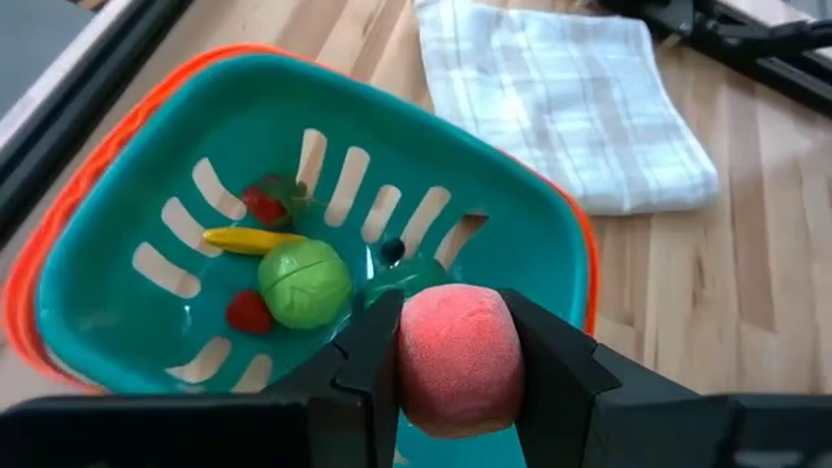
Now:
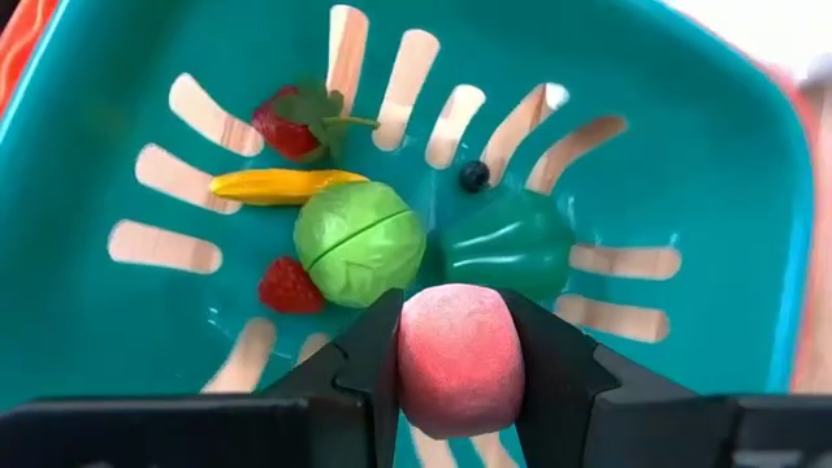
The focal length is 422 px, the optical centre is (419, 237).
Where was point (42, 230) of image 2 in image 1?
[102, 236]
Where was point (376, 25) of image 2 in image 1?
[332, 143]
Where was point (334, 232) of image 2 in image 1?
[287, 266]
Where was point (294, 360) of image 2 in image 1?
[242, 371]
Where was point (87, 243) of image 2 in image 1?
[120, 253]
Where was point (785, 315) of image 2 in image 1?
hidden
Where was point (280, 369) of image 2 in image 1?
[229, 377]
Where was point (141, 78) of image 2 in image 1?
[180, 158]
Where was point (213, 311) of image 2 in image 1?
[187, 326]
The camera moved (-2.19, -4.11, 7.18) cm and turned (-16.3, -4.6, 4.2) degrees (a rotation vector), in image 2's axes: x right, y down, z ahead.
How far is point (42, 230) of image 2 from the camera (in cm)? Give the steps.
Match in image 1: (102, 236)
Lens distortion: small
With the camera's turn undone = (102, 236) rotated by (16.3, 4.6, -4.2) degrees = (139, 138)
Disparity in x = 139 - 42 = 97 px
Pixels from centre = 139 - 419 = -280 px
Depth = (focal length × move right - pixels from centre × move ahead) / disparity = (422 × (-2.19) - (-280) × 7.18) / 97 = (-924.18 - (-2010.4)) / 97 = 1086.22 / 97 = 11.2 cm
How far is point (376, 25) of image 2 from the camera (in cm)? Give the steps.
Match in image 1: (332, 143)
Lens distortion: small
With the camera's turn undone = (332, 143) rotated by (16.3, 4.6, -4.2) degrees = (347, 14)
Disparity in x = 347 - 376 = -29 px
Pixels from centre = 347 - 419 = -72 px
Depth = (focal length × move right - pixels from centre × move ahead) / disparity = (422 × (-2.19) - (-72) × 7.18) / (-29) = (-924.18 - (-516.96)) / (-29) = -407.22 / (-29) = 14.0 cm
